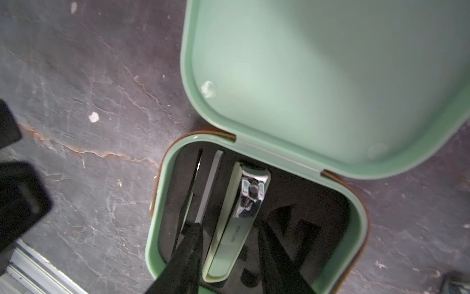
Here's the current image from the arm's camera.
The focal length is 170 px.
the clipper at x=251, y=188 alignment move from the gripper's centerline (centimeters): right 1.0 and up 2.6
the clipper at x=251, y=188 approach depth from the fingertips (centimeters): 0.9
